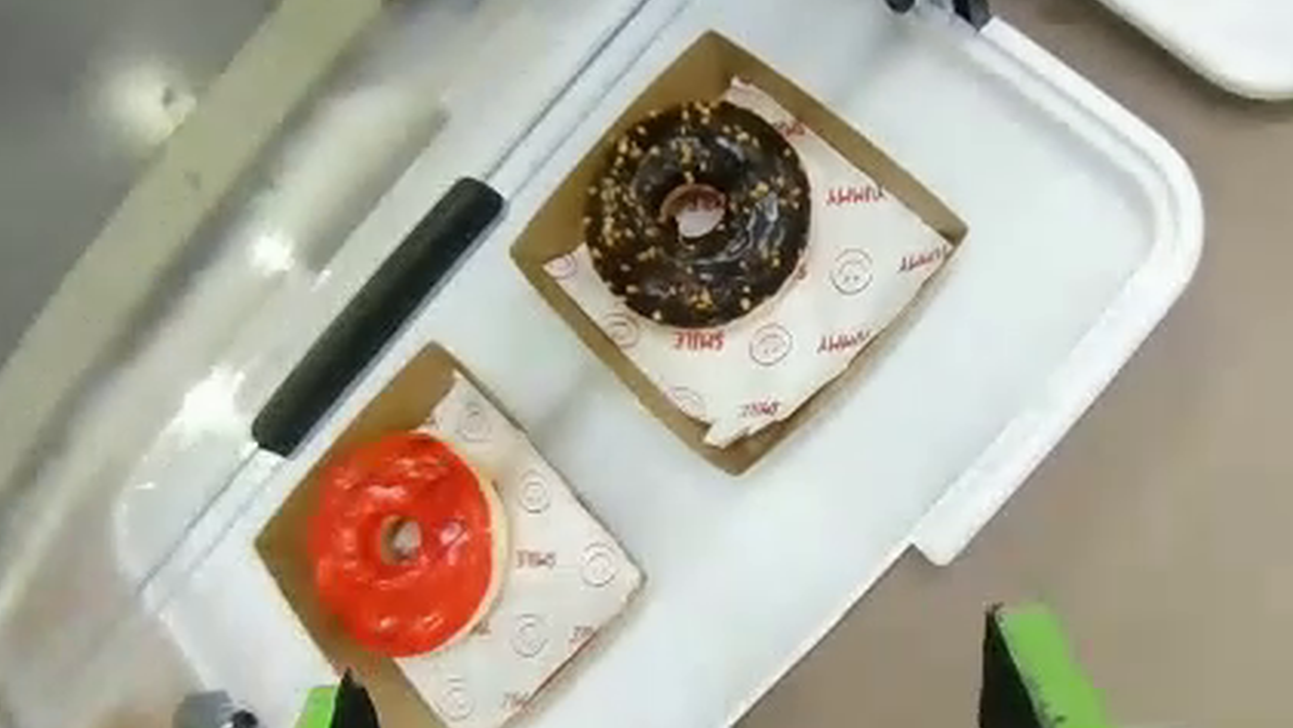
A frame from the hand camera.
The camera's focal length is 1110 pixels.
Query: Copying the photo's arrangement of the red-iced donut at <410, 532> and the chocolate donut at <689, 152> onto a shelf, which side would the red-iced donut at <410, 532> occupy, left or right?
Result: Left
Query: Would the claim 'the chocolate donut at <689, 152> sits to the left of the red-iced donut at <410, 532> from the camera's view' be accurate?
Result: No
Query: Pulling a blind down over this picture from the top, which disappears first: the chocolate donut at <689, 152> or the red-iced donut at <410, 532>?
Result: The chocolate donut
